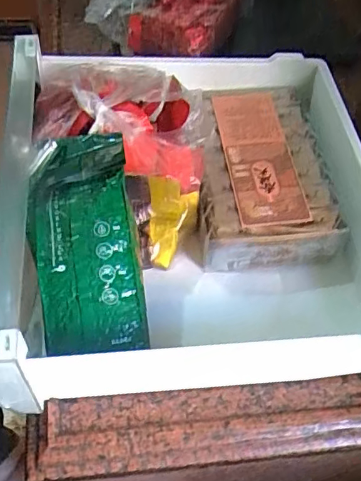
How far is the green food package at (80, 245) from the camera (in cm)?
43.0
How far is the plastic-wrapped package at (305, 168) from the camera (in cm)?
55.2
